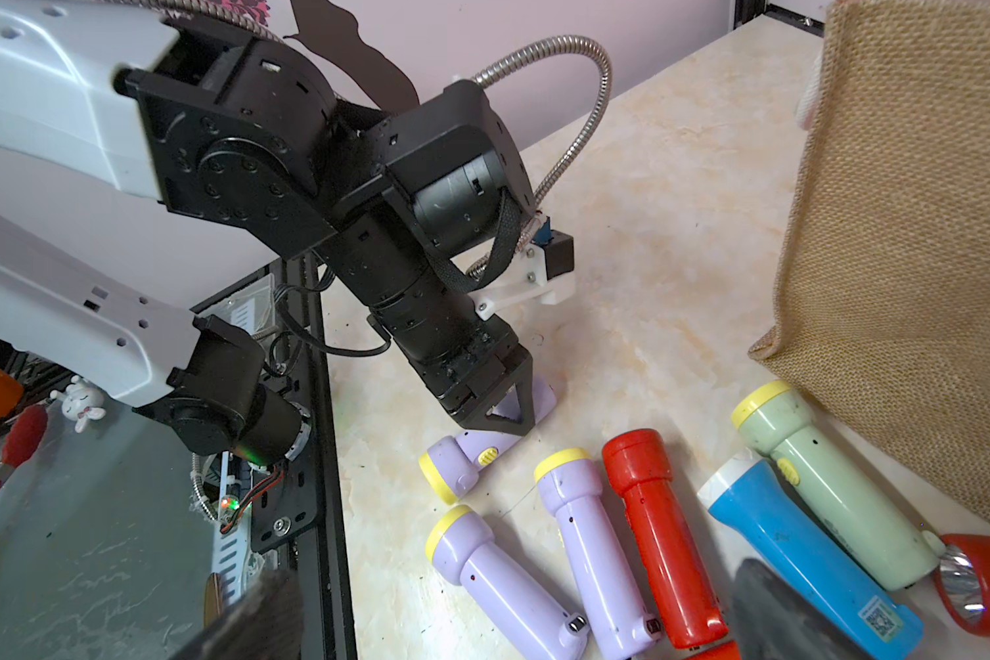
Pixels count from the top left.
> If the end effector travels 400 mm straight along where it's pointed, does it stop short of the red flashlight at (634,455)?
No
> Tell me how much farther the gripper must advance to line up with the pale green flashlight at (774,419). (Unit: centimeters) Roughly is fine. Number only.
18
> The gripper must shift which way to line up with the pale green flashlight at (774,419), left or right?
right
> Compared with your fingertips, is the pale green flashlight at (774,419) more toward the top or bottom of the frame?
Top
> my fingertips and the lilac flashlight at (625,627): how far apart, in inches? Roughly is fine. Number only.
8
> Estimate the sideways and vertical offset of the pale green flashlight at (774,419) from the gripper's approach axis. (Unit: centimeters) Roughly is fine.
right by 17; down by 8
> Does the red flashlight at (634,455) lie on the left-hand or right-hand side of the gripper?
right
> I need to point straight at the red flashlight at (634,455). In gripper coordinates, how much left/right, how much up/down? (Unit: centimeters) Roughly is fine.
right by 8; down by 11
